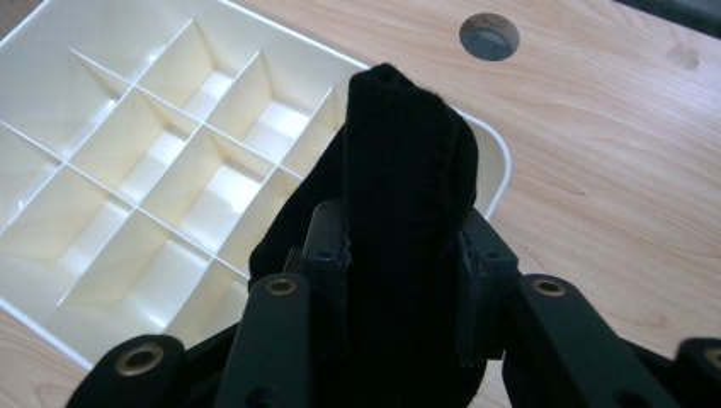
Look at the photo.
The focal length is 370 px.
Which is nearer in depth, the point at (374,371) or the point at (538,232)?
point at (374,371)
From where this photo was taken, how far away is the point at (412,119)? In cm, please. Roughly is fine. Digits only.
8
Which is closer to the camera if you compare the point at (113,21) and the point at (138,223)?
point at (138,223)
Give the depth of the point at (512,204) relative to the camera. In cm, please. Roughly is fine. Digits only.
26
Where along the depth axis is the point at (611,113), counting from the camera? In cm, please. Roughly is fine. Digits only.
28
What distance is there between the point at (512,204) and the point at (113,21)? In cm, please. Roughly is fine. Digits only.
31
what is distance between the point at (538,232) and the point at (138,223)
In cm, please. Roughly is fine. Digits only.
26
